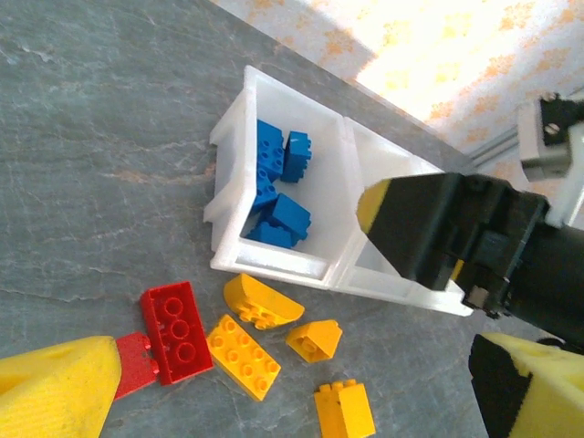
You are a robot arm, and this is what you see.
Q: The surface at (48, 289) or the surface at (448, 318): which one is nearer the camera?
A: surface at (48, 289)
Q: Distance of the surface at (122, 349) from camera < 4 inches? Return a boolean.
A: false
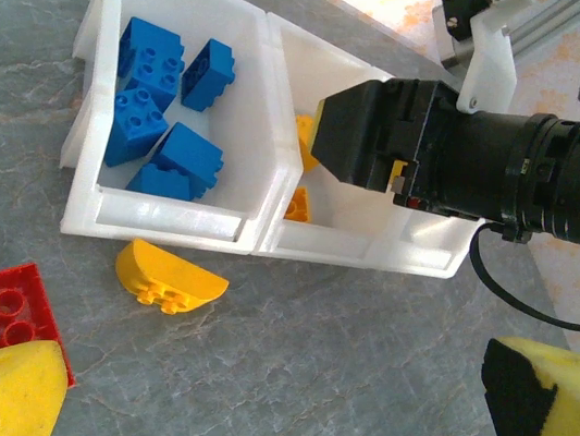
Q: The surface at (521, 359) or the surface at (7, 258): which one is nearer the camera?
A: surface at (521, 359)
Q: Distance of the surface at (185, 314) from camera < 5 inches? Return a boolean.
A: false
